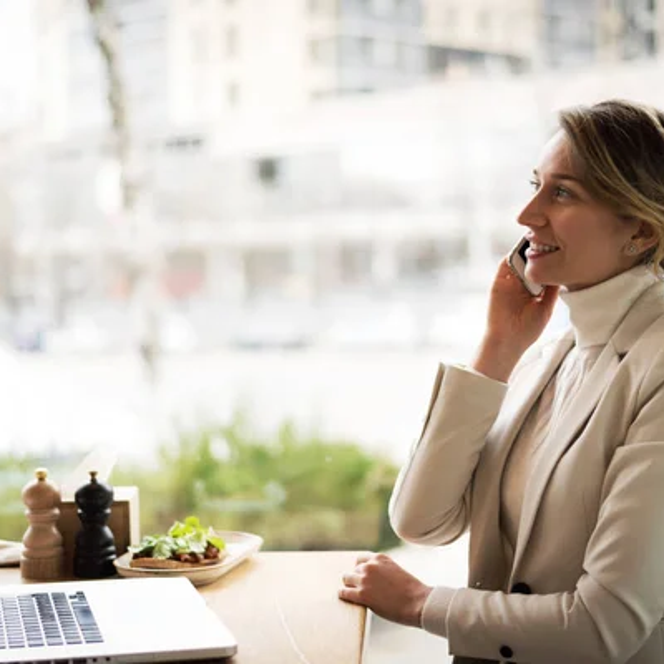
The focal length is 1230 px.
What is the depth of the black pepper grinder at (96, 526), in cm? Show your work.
Opposite edges: (94, 470), (94, 579)
Real size: about 18.3 cm
Size in pixels = 579 - 470 = 109 px
Distance = focal length * real size / size in pixels = 1230 * 18.3 / 109 = 206.5 cm
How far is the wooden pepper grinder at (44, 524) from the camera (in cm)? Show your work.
Opposite edges: (41, 467), (41, 582)
Real size: about 19.4 cm
Size in pixels = 582 - 467 = 115 px
Distance = focal length * real size / size in pixels = 1230 * 19.4 / 115 = 207.5 cm
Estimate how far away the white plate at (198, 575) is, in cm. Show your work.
Opposite edges: (120, 575), (262, 542)
Real size: about 24.5 cm
Size in pixels = sqrt((262 - 120)^2 + (575 - 542)^2) = 146 px
Distance = focal length * real size / size in pixels = 1230 * 24.5 / 146 = 206.4 cm
